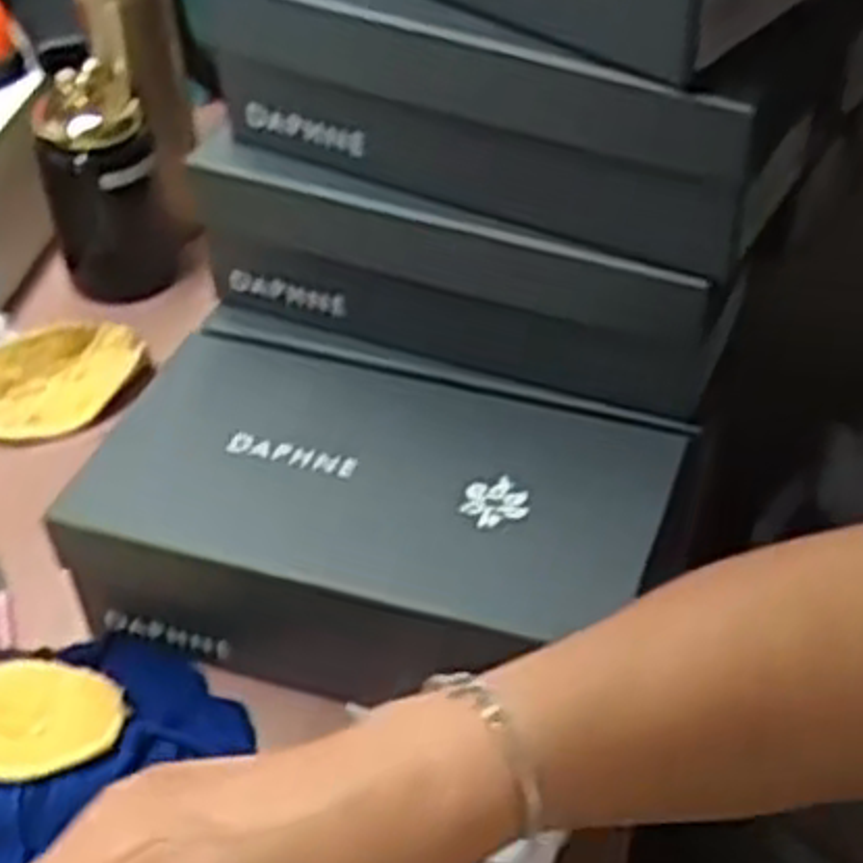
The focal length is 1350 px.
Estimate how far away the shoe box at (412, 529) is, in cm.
73.1
